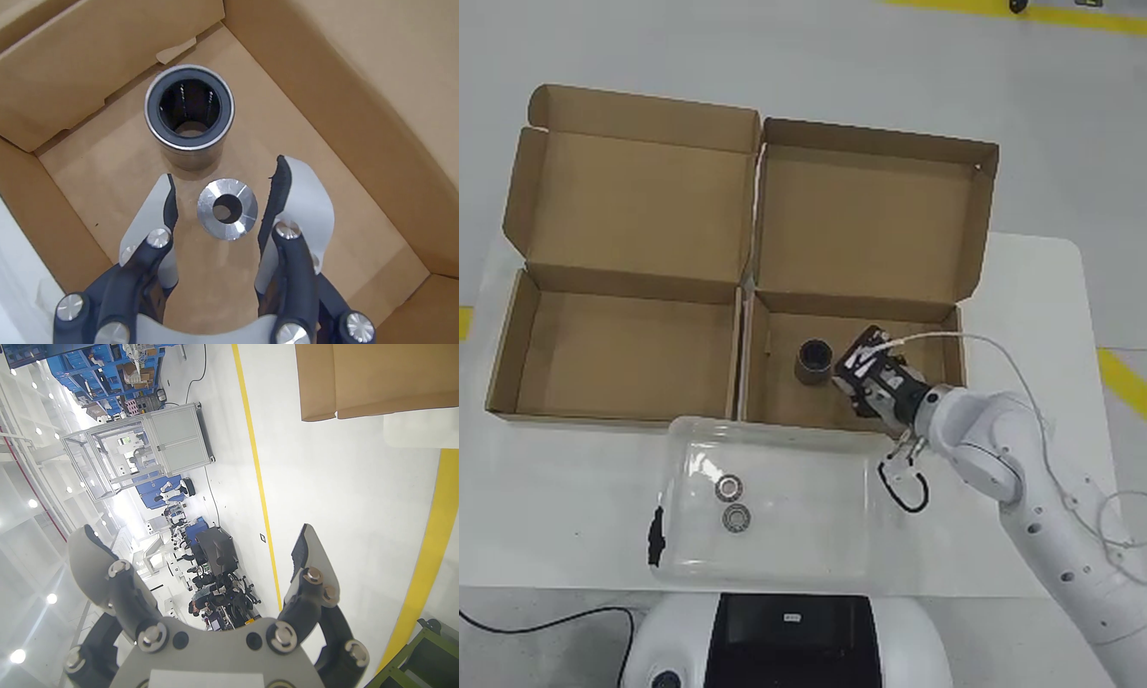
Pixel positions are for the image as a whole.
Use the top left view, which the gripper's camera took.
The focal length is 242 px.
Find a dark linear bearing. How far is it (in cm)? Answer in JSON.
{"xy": [188, 114], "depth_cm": 17.4}
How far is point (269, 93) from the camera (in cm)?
20.8
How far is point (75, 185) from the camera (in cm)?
19.6
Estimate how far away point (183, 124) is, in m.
0.191
